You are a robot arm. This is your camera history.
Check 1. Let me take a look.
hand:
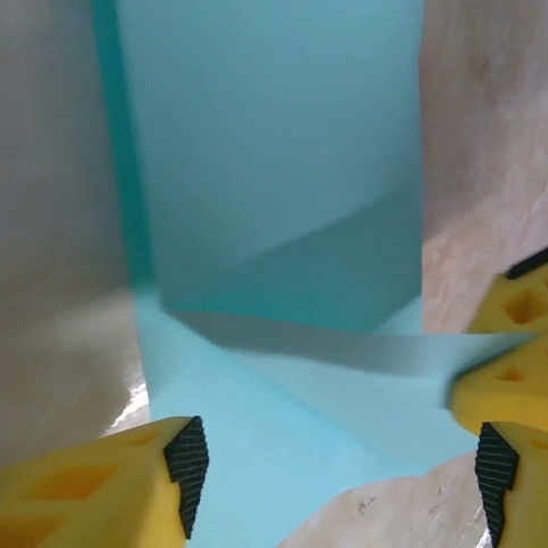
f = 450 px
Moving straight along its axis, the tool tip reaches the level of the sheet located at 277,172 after 5 cm.
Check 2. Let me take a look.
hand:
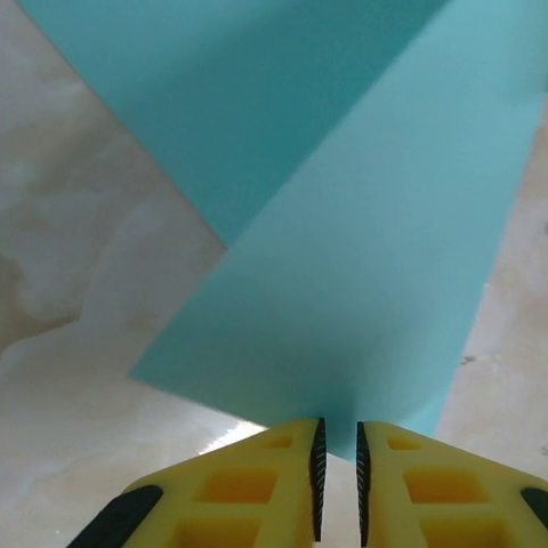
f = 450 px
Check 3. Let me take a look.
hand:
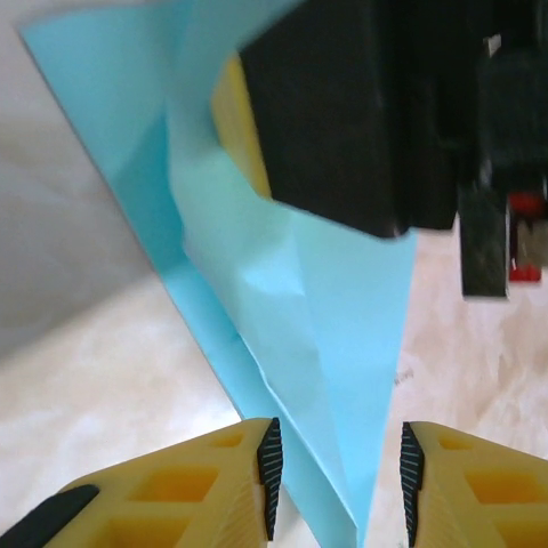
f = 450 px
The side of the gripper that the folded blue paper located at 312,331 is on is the left.
